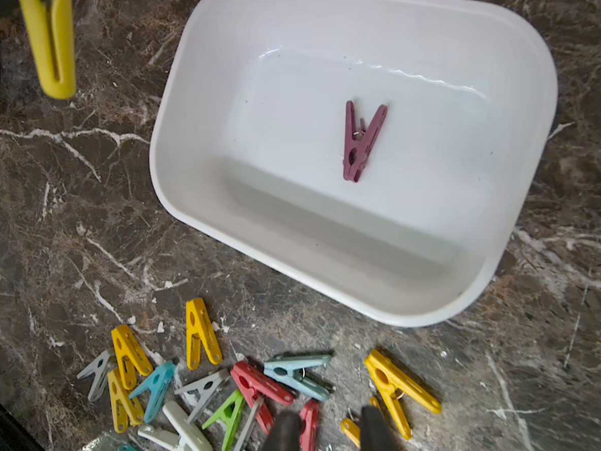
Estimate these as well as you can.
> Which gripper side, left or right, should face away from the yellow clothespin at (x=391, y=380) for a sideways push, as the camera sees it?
left
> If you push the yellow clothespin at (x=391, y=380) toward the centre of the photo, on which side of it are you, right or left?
right
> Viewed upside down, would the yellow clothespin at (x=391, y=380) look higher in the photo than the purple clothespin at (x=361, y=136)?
yes
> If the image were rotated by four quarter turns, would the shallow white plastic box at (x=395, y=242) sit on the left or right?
right
